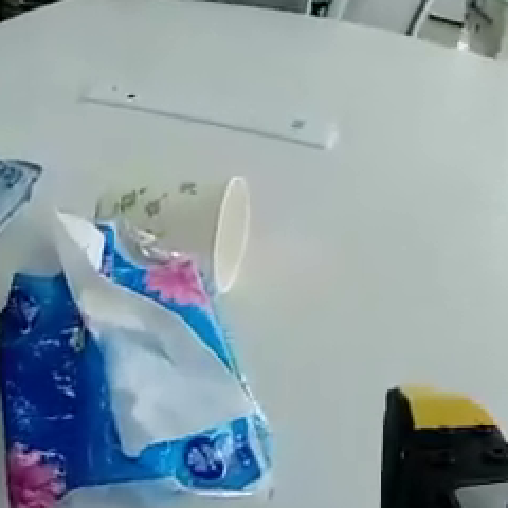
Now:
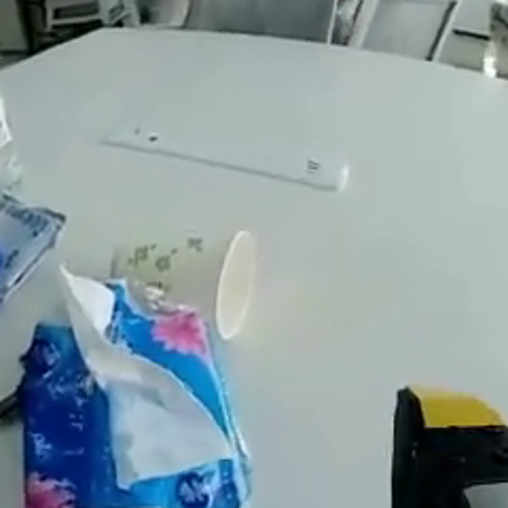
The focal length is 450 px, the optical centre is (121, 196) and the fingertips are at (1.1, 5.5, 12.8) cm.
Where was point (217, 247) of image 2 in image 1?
[212, 191]
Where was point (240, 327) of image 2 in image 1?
[235, 280]
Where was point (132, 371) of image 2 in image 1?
[132, 316]
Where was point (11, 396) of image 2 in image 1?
out of view
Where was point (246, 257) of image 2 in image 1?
[241, 204]
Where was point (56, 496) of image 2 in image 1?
[42, 470]
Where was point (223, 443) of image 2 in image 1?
[239, 398]
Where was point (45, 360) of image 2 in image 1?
[24, 316]
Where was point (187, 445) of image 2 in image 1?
[197, 403]
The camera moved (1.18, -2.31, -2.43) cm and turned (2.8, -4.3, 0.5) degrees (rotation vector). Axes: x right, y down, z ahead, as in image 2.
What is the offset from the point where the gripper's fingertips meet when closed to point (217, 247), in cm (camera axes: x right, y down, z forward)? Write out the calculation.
Same point in image 1: (212, 191)
Lens distortion: small
Without the rotation = (212, 191) rotated by (-2.8, 4.3, -0.5) degrees = (248, 212)
Parallax in y = 212 - 247 = -35 px
Pixels from centre = 212 - 196 = 16 px
Depth = (focal length × move down - pixels from centre × move ahead) / parallax = (450 × (-2.31) - 16 × (-2.43)) / (-35) = (-1039.5 - (-38.88)) / (-35) = -1000.62 / (-35) = 28.6 cm
Right of the camera = (x - centre x) × depth / focal length = (217 - 121) × 28.6 / 450 = 6.1 cm
Down from the camera = (y - centre y) × depth / focal length = (247 - 196) × 28.6 / 450 = 3.2 cm
From the fingertips = (right, down, depth) - fingertips = (6.1, 3.2, 28.6) - (1.1, 5.5, 12.8) = (5.0, -2.3, 15.8) cm
Would closing now pinch that exact spot? no
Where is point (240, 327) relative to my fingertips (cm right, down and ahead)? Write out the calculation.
Same point in image 1: (235, 280)
Lens distortion: too large to triangulate
Estimated depth ≈ 30.5 cm
Right of the camera ≈ 8.5 cm
Down from the camera ≈ 9.3 cm
From the fingertips = (right, down, depth) - fingertips = (8.5, 9.3, 30.5) - (1.1, 5.5, 12.8) = (7.4, 3.8, 17.7) cm
Would closing now pinch that exact spot? no
